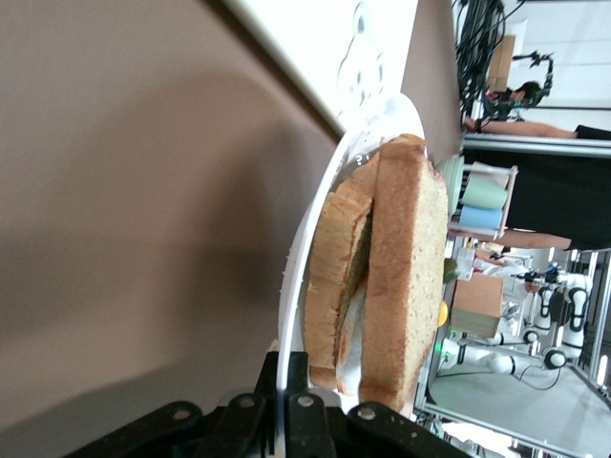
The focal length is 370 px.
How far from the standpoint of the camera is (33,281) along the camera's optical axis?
0.351 feet

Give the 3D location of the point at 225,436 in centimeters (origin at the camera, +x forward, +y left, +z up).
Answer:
(9.4, 2.1, -5.2)

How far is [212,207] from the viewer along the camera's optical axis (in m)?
0.173

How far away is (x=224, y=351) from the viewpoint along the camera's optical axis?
199mm

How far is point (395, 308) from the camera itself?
0.513ft

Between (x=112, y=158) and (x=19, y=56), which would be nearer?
(x=19, y=56)

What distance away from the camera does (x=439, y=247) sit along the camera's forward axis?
0.697ft

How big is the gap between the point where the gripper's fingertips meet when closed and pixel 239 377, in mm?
64

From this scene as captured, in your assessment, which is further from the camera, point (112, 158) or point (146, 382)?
point (146, 382)

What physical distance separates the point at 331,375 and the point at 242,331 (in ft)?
0.204

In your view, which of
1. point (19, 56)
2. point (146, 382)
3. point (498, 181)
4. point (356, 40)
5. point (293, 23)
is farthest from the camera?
point (498, 181)

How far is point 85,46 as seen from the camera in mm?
109

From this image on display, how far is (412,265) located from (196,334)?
0.106m

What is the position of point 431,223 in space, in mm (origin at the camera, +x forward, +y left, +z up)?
(186, -62, 5)

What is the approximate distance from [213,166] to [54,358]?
0.095m

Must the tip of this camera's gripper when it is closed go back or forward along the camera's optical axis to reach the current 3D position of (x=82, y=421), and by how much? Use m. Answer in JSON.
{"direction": "back", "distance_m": 0.035}

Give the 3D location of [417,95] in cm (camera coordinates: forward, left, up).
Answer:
(53.9, -16.0, 20.1)

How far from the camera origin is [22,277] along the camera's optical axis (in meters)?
0.104

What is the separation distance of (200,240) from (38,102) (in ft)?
0.271

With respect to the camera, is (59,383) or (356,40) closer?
(59,383)

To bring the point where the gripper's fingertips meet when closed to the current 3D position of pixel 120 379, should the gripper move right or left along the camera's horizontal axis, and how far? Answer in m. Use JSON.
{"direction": "left", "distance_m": 0.062}

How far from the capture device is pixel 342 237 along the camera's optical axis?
15.5 cm

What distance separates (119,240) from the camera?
0.429 ft

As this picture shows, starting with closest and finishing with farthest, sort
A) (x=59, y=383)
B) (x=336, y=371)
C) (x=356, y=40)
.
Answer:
(x=59, y=383) < (x=336, y=371) < (x=356, y=40)

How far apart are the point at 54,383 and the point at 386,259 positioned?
0.419 ft

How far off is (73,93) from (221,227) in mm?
86

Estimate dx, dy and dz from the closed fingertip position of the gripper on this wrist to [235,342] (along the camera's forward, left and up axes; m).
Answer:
(0.042, 0.031, 0.001)
